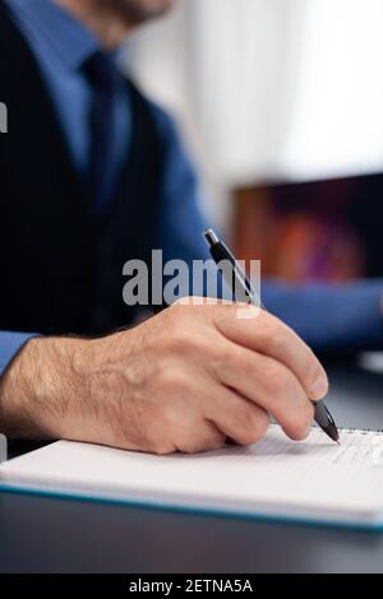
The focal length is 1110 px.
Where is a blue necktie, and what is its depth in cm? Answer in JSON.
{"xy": [102, 128], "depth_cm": 127.2}
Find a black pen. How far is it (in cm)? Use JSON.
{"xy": [252, 298], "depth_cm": 67.2}
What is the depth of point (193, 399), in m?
0.633
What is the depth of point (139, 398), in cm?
64.6
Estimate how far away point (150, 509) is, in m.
0.572
